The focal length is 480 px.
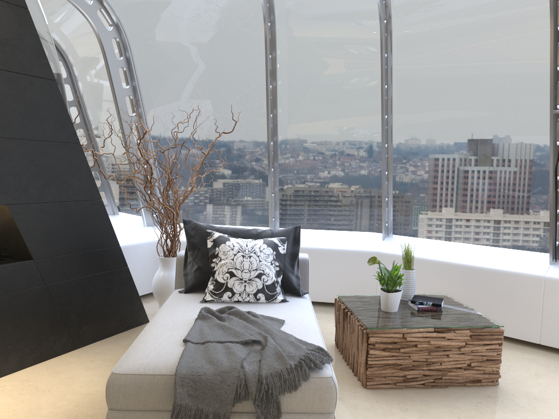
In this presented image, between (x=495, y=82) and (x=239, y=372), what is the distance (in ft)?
11.1

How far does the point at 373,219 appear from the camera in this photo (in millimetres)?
5453

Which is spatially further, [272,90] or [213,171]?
[213,171]

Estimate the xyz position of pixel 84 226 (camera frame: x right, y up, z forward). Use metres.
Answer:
(-1.52, -0.13, 3.76)

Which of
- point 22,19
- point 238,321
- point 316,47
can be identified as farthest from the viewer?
point 316,47

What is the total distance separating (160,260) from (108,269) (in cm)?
70

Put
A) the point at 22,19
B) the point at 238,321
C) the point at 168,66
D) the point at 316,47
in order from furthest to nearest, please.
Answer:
1. the point at 168,66
2. the point at 316,47
3. the point at 22,19
4. the point at 238,321

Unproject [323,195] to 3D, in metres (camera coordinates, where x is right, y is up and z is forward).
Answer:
(0.49, 0.16, 5.44)

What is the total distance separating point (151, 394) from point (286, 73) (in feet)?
11.7

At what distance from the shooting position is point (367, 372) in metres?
3.21

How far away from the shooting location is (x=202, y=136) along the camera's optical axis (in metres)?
5.41

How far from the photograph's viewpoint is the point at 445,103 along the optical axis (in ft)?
15.0

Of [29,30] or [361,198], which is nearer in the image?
[29,30]

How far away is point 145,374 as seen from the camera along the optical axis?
2405 mm

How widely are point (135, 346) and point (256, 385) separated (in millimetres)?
801

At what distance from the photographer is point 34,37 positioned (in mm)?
3297

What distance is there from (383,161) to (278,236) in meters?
1.55

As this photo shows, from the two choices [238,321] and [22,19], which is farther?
[22,19]

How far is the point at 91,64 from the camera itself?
191 inches

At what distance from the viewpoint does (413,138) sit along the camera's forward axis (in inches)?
193

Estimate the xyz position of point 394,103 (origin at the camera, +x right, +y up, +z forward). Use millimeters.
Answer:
(1168, 1073, 4919)

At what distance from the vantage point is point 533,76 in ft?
13.2

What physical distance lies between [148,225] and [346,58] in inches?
114
